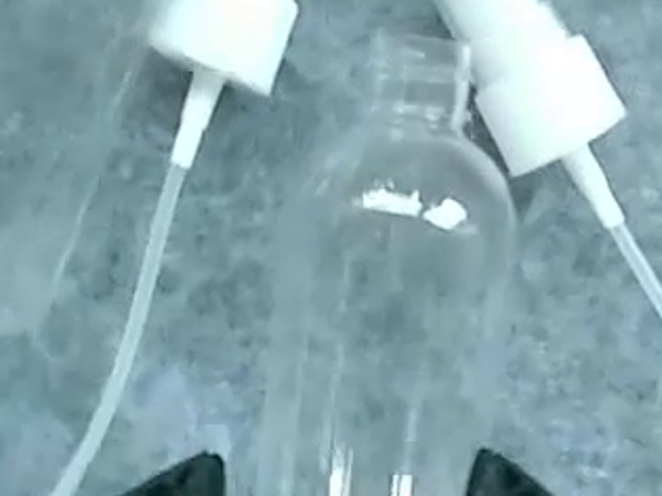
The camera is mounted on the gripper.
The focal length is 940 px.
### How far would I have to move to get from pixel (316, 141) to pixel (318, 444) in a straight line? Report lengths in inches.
2.4 in

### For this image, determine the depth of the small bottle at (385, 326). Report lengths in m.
0.192 m

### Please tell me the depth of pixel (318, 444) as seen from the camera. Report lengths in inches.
7.6 in

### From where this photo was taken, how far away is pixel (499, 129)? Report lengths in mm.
177 mm

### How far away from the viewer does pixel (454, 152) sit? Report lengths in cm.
19.0 cm

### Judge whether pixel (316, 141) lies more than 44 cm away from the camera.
Nope

